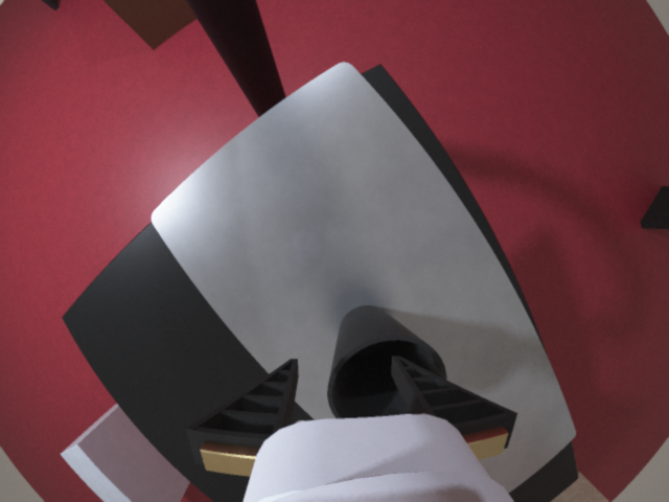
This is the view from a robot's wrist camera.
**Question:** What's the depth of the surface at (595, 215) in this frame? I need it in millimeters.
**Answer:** Roughly 1203 mm from the viewpoint.

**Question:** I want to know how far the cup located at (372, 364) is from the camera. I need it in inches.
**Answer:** Maybe 10.5 in.

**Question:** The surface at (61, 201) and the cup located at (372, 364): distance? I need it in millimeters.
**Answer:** Roughly 1784 mm in a straight line.

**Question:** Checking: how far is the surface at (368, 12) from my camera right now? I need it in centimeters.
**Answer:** Around 109.4 cm.

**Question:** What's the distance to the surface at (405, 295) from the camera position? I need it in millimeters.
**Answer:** Depth: 283 mm.

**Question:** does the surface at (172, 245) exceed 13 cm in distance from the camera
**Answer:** Yes.

